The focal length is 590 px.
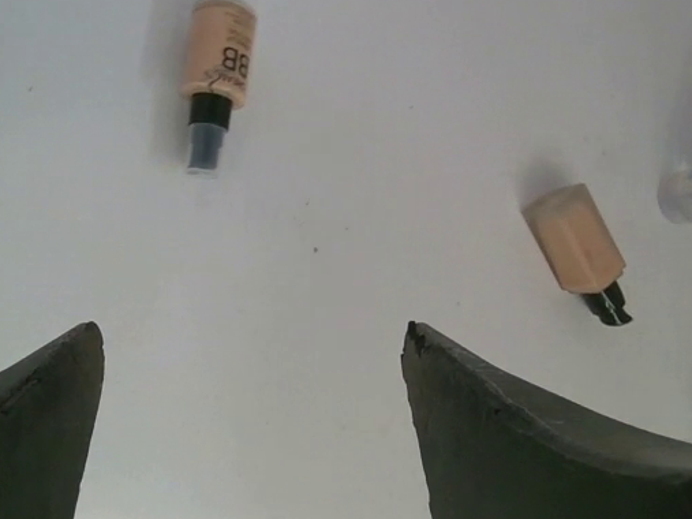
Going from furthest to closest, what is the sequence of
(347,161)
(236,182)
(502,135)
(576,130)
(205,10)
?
(576,130)
(502,135)
(347,161)
(236,182)
(205,10)

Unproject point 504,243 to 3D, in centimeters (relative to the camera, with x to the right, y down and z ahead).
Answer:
(10.6, -1.1, 42.4)

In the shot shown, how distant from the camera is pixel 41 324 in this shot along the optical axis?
11.47 inches

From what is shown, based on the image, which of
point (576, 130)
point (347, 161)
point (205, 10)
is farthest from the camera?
point (576, 130)

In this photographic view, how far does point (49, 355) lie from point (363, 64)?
0.323 meters

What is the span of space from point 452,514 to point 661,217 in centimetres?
44.0

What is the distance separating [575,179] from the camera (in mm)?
455

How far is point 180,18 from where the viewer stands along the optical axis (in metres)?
0.337

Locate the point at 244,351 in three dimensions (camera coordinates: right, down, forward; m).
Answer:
(-0.060, 0.054, 0.339)

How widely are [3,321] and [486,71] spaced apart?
1.155 ft

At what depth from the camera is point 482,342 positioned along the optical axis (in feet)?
1.345

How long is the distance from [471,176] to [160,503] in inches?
11.30

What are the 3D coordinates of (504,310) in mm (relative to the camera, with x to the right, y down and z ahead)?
(105, 35, 420)

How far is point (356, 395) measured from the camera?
367 mm

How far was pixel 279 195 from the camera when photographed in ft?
1.165

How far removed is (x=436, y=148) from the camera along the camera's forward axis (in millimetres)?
406

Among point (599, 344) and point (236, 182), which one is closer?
point (236, 182)

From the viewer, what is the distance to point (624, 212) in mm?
473

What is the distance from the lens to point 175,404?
1.046ft

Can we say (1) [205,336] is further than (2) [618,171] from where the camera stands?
No

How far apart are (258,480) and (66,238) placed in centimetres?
17.6

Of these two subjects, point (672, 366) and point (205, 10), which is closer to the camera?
point (205, 10)

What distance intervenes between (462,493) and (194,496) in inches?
9.90
